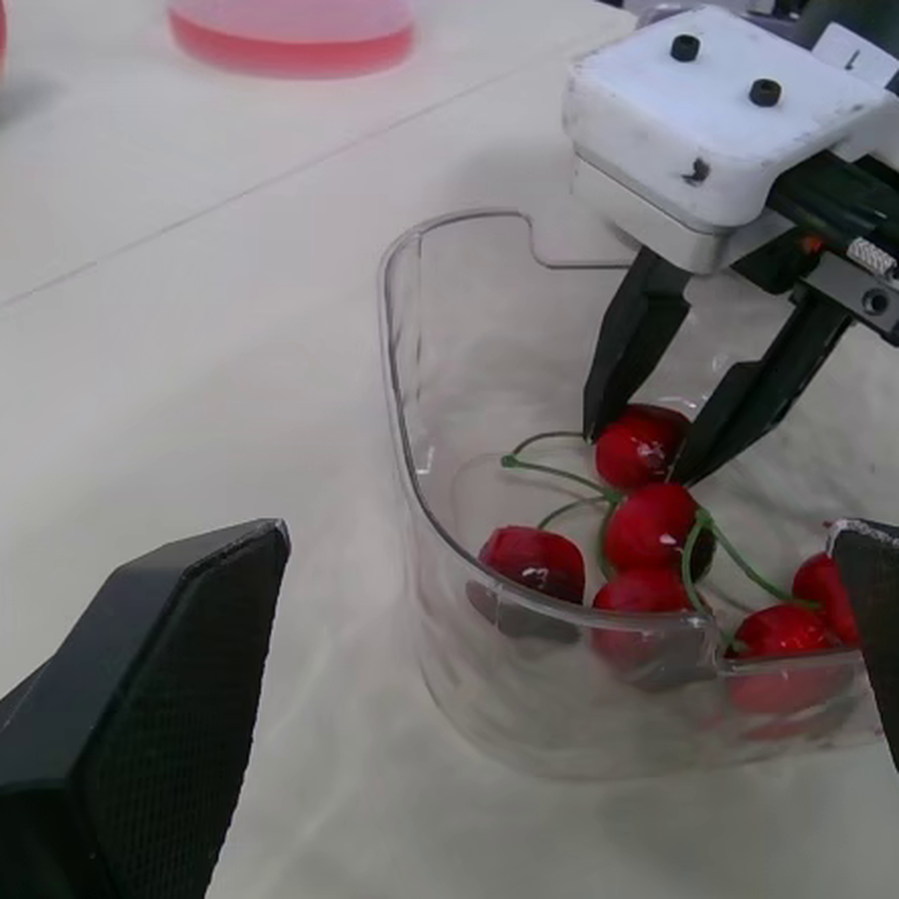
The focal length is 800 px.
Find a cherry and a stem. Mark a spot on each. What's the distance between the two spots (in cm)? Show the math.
Cherry: pixel (636, 450), depth ≈ 24.1 cm
Stem: pixel (511, 460), depth ≈ 24.7 cm
Difference in the image plane ≈ 3.8 cm
Depth difference = 24.7 - 24.1 = 0.6 cm
Distance = √(difference in the image plane² + depth difference²) = √(3.8² + 0.6²) = 3.8 cm
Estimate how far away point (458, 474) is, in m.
0.242
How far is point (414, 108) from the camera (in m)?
0.476
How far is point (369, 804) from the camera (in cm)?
17.2
